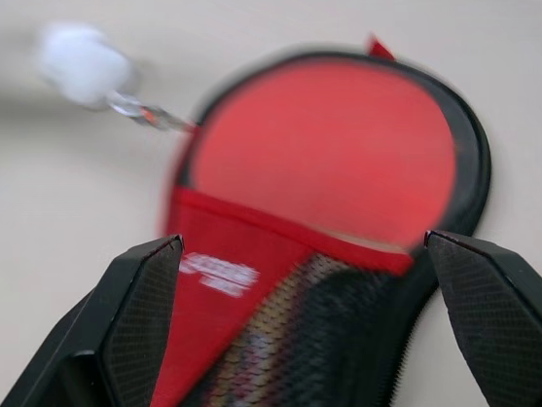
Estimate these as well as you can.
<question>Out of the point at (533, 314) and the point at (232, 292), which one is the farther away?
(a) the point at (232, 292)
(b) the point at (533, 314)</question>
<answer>(a) the point at (232, 292)</answer>
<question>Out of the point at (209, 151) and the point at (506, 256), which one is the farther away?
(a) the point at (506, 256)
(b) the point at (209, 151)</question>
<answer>(b) the point at (209, 151)</answer>
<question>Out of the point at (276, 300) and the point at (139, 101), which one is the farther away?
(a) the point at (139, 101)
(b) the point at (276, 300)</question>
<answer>(a) the point at (139, 101)</answer>
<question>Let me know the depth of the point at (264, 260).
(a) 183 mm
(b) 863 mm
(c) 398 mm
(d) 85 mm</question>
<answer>(a) 183 mm</answer>
